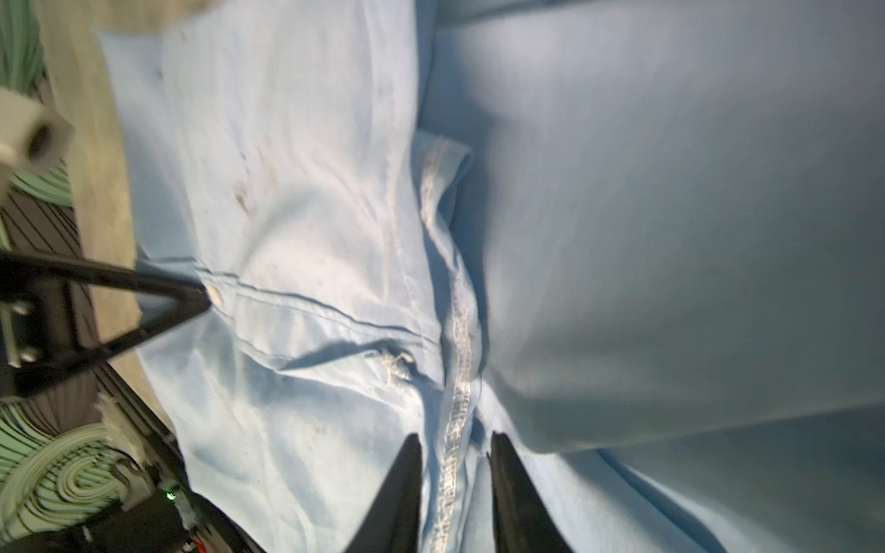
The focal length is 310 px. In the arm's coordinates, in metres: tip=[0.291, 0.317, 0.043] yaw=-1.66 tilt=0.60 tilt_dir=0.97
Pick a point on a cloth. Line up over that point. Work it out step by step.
Cloth: at (659, 300)
Spot straight below the gripper: (489, 401)
Gap right in the picture ~ 0.049 m
Gap up in the picture ~ 0.045 m
Picture right, in the arm's axes = (cos(yaw), sin(yaw)) = (cos(-1.66), sin(-1.66)) = (-0.089, -0.996)
Picture up, in the arm's axes = (-sin(yaw), cos(yaw)) = (0.996, -0.089)
Move = gap right * picture right + gap up * picture up = 0.049 * (-0.089, -0.996) + 0.045 * (0.996, -0.089) = (0.040, -0.053) m
New position = tip + move = (0.291, 0.317) + (0.040, -0.053) = (0.331, 0.264) m
Distance to move = sqrt(0.040**2 + (-0.053)**2) = 0.066 m
Lined up before moving (within 0.02 m)? 0.066 >= 0.02, so no
